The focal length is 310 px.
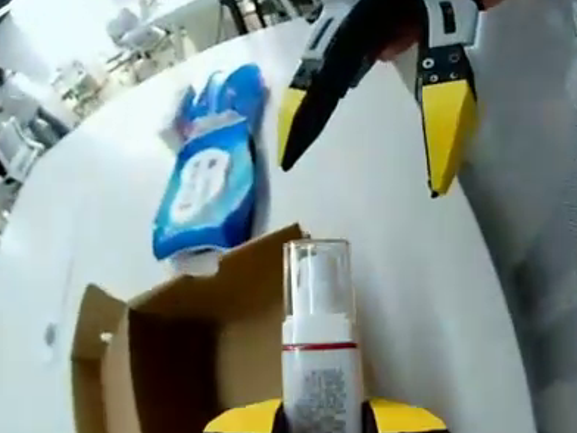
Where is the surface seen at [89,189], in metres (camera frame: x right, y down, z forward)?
(-0.401, -0.070, 0.533)

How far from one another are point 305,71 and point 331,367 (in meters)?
0.14

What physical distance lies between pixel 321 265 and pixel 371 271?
0.531 feet

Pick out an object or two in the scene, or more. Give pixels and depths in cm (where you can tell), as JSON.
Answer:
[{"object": "table", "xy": [44, 267]}, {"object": "shoe box", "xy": [162, 377], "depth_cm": 20.5}, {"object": "blue wipes pack", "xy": [206, 186], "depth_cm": 33.4}, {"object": "clear bottle", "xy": [320, 392]}]

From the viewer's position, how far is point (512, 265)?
0.745ft

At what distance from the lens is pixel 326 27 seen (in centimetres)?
15.6

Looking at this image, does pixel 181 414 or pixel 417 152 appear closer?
pixel 181 414

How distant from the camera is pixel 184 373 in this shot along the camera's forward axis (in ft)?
0.75

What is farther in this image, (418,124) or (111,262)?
(111,262)

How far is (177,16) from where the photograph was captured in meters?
1.85

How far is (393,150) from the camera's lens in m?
0.33

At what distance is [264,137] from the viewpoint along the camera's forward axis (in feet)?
1.35

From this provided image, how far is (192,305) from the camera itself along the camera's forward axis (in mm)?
236

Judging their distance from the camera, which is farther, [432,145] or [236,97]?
[236,97]

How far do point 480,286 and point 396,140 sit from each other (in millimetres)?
192

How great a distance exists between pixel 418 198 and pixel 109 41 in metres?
4.52

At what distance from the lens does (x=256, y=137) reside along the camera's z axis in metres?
0.42

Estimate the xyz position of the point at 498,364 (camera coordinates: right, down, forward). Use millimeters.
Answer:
(163, 111, 182)
